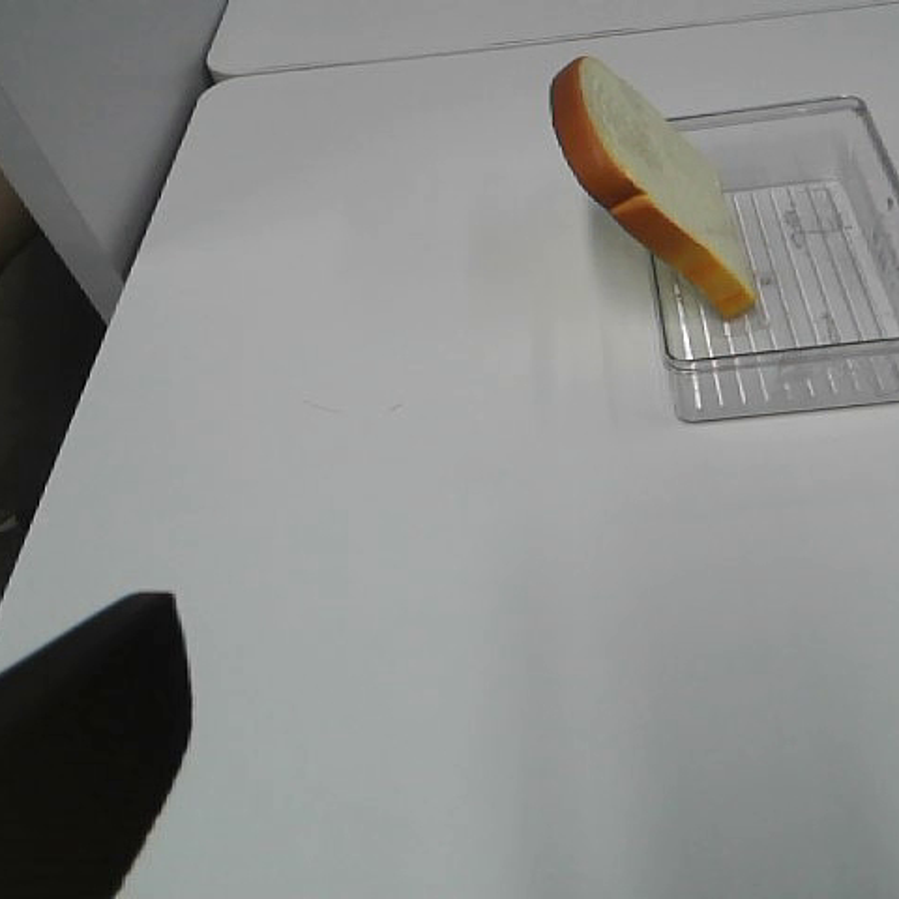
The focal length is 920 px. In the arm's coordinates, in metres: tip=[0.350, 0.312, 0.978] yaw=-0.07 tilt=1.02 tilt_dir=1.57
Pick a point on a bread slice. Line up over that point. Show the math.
Bread slice: pixel (630, 160)
Where the gripper would land: below the picture
Offset right in the picture ≈ 0.023 m
Offset up in the picture ≈ 0.307 m
Picture right, in the arm's axes = (cos(yaw), sin(yaw)) = (cos(-0.07), sin(-0.07)) = (0.998, -0.070)
Picture up, in the arm's axes = (-sin(yaw), cos(yaw)) = (0.070, 0.998)
Move = offset right * picture right + offset up * picture up = 0.023 * (0.998, -0.070) + 0.307 * (0.070, 0.998) = (0.044, 0.305) m
Goal = tip + move = (0.350, 0.312) + (0.044, 0.305) = (0.394, 0.617) m
Length of the move = sqrt(0.044^2 + 0.305^2) = 0.308 m
Lined up before moving (within 0.02 m)? 0.308 >= 0.02, so no
